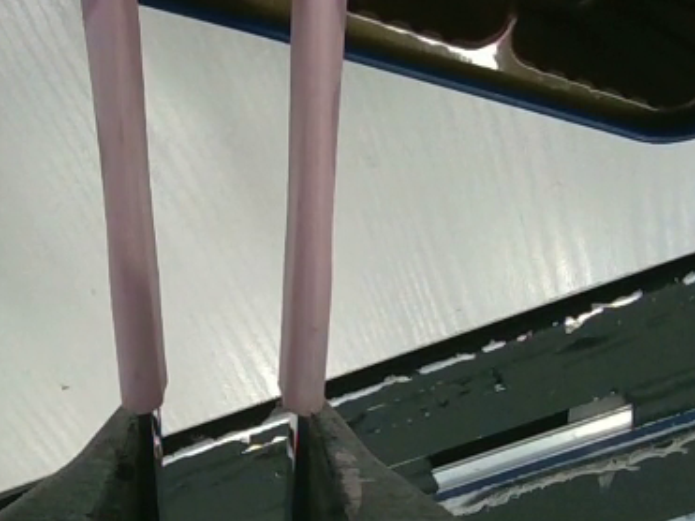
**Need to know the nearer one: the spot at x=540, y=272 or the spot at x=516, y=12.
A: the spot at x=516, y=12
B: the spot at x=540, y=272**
A

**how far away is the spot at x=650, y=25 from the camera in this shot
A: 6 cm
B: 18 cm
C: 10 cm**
B

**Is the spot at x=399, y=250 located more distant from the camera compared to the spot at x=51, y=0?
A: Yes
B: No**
A

